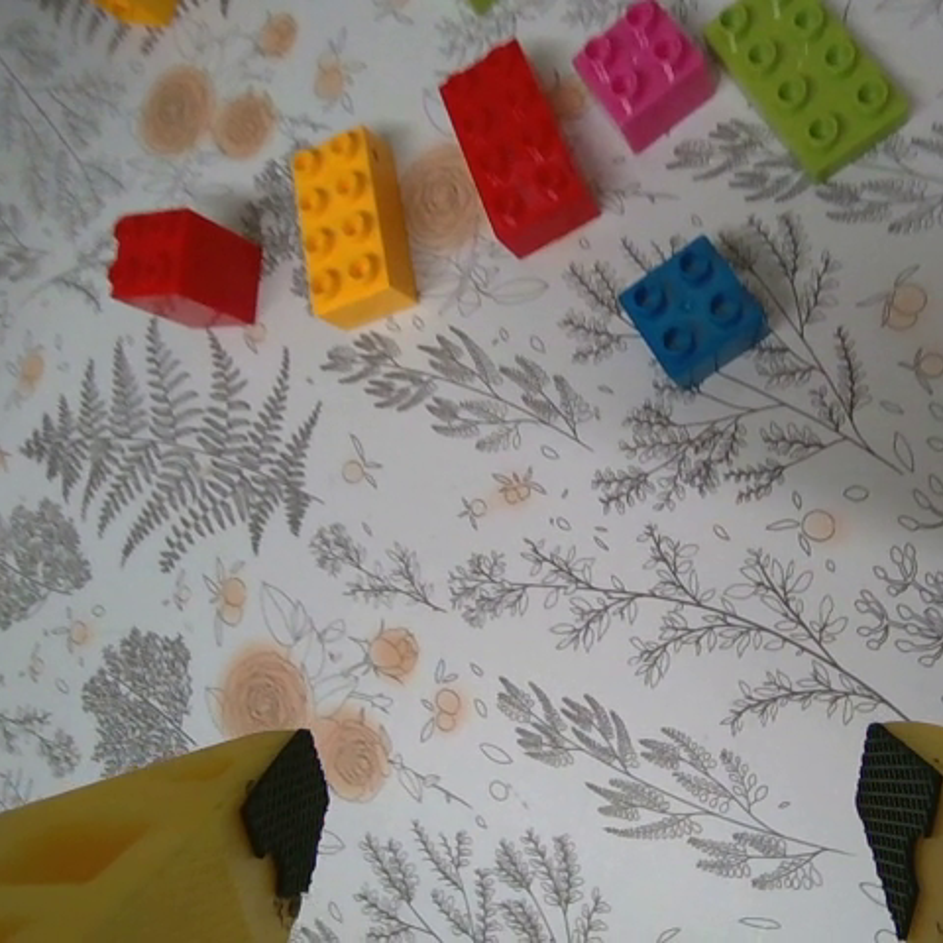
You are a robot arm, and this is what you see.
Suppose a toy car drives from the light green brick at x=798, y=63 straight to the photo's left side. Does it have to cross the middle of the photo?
Yes

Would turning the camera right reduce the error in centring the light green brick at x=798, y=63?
Yes

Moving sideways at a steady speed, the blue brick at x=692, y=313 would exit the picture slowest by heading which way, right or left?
Left

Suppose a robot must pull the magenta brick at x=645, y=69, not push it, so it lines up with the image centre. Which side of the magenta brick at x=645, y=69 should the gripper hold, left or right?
Left

